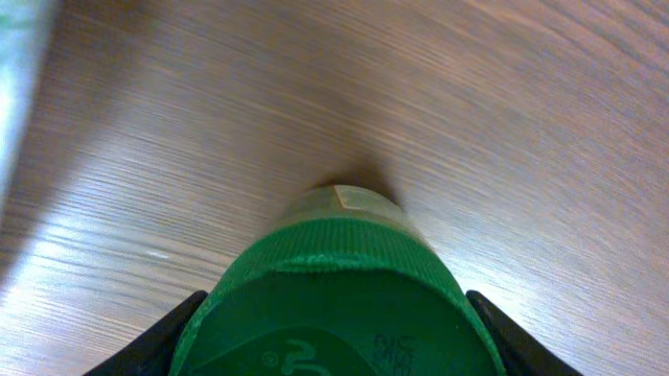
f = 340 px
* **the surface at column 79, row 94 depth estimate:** 0.13 metres
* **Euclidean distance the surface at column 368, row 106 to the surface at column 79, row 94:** 0.11 metres
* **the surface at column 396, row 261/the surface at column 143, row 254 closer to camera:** The surface at column 396, row 261
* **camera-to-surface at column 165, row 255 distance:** 0.15 metres
